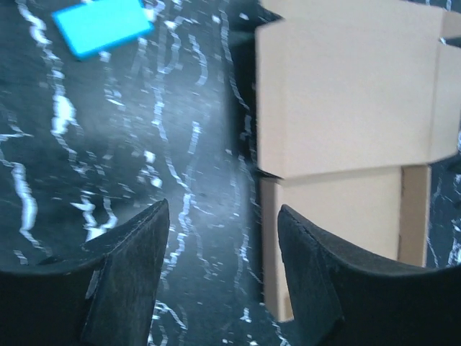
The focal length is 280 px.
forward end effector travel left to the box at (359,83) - 15cm
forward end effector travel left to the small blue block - 12cm
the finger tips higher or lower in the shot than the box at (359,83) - lower
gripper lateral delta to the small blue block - 9cm left
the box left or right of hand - right
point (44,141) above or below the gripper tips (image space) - above
